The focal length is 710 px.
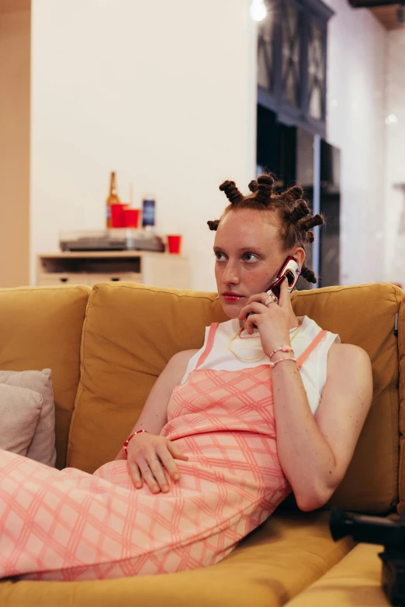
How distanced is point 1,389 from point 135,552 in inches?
25.5

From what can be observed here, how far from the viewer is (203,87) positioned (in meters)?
4.24

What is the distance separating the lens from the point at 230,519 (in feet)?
4.33

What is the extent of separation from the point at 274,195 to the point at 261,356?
38cm

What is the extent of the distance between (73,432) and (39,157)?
117 inches

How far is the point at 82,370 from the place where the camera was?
1905 mm

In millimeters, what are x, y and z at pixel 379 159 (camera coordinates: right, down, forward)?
(1780, -1455, 7117)

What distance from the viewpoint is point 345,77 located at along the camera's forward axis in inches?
249

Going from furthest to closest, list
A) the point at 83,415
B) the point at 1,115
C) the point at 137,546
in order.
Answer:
the point at 1,115, the point at 83,415, the point at 137,546

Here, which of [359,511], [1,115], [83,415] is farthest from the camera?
[1,115]

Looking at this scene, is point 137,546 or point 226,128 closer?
point 137,546

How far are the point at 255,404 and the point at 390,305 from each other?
1.40 ft

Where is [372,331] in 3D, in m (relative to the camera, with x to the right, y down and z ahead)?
(0.39, 0.06, 1.62)

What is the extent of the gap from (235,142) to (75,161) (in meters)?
1.07

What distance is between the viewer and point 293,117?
17.0 ft

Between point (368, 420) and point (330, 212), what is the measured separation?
4.32 metres

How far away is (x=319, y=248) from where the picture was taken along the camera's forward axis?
5.41 metres

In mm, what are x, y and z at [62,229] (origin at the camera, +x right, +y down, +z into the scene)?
(-892, -474, 4496)

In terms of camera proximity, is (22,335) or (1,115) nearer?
(22,335)

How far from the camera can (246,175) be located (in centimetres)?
414

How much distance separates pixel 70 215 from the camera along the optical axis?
4.55 metres

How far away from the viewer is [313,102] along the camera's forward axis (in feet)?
18.5
